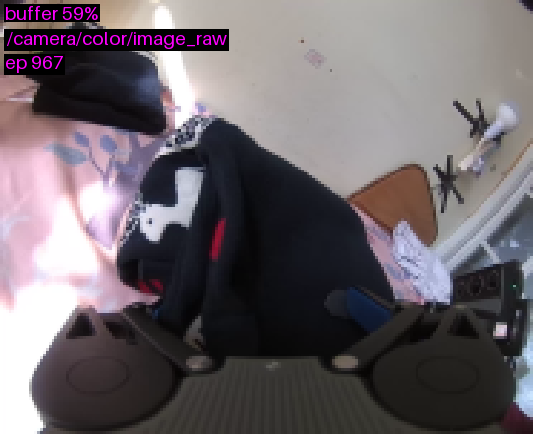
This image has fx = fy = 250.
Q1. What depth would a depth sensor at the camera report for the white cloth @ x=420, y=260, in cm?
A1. The white cloth @ x=420, y=260 has a depth from the camera of 49 cm.

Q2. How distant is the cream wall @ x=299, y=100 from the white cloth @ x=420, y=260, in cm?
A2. Taking depth into account, the white cloth @ x=420, y=260 and the cream wall @ x=299, y=100 are 43 cm apart.

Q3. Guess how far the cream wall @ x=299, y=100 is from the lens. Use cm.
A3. From where the picture was taken, the cream wall @ x=299, y=100 is about 43 cm away.

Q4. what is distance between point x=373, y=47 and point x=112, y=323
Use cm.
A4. From point x=373, y=47 to point x=112, y=323 it is 54 cm.

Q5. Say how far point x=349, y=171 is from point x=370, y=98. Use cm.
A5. distance from point x=349, y=171 to point x=370, y=98 is roughly 18 cm

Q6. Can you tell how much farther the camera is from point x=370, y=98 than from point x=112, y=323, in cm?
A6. Point x=370, y=98 is farther from the camera than point x=112, y=323 by 35 cm.

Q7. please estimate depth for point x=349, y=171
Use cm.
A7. The camera is separated from point x=349, y=171 by 54 cm.

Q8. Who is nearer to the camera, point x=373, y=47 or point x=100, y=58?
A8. In the comparison between point x=373, y=47 and point x=100, y=58, the closer to the camera is point x=100, y=58.

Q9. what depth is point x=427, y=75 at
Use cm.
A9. Point x=427, y=75 has a depth from the camera of 39 cm.

